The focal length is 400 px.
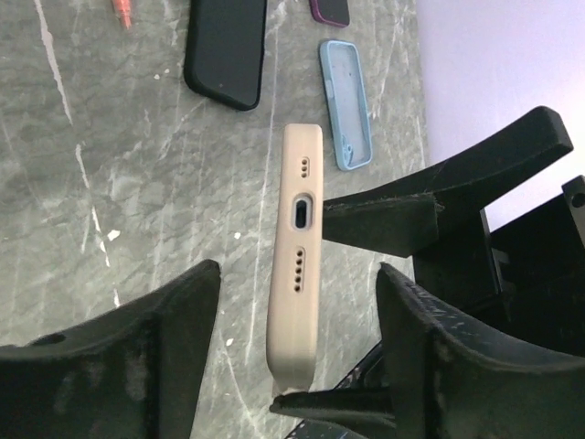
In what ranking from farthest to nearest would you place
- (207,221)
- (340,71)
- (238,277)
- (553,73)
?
(553,73) → (340,71) → (238,277) → (207,221)

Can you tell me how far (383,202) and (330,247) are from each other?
0.997 ft

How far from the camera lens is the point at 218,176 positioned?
1.132 feet

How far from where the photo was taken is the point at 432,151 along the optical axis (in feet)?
2.504

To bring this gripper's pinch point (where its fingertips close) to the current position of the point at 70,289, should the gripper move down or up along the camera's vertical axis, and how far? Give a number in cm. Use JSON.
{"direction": "down", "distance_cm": 2.6}

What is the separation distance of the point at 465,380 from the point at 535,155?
119mm

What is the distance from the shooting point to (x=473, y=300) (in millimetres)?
169

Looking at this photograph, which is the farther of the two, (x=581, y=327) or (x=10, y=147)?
(x=10, y=147)

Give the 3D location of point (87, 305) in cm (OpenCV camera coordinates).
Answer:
(-13.4, 5.7, 26.4)

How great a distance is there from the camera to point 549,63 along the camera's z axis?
0.610m

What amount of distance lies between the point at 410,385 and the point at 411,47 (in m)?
0.674

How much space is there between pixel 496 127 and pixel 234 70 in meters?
0.535

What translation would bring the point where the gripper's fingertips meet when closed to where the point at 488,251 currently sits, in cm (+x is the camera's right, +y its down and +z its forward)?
(8.5, -0.4, 2.1)

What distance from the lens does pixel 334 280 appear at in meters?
0.479

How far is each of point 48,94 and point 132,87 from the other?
55mm

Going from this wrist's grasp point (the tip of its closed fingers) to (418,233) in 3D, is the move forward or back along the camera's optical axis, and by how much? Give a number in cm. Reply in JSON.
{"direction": "forward", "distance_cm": 4.4}

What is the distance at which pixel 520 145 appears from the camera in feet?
0.497

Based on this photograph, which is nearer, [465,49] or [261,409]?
[261,409]

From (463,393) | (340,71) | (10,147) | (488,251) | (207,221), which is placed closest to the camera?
(463,393)

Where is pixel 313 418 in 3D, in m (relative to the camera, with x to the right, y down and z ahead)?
(0.008, 0.076, 0.149)

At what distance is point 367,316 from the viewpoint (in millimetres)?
541

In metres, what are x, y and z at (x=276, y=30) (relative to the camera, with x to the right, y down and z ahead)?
(-0.016, -0.191, 0.401)

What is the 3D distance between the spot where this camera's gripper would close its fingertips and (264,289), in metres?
0.247

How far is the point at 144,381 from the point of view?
0.086 meters

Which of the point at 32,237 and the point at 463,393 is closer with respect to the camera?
the point at 463,393

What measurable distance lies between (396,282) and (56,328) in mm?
228

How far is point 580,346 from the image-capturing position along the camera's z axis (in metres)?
0.126
